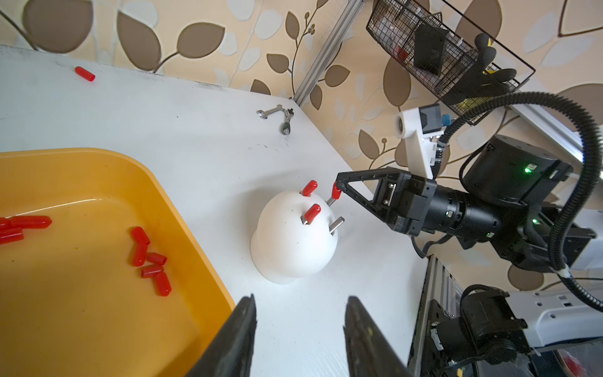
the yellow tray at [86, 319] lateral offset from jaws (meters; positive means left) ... +0.187
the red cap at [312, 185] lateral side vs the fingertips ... right
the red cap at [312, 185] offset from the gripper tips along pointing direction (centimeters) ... 18.0
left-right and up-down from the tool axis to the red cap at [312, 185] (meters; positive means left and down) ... -0.015, +0.031
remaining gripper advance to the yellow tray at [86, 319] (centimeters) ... 5.3
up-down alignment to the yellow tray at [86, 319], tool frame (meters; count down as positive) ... +0.091
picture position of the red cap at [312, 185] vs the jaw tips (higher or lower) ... higher
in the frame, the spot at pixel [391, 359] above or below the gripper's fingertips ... below
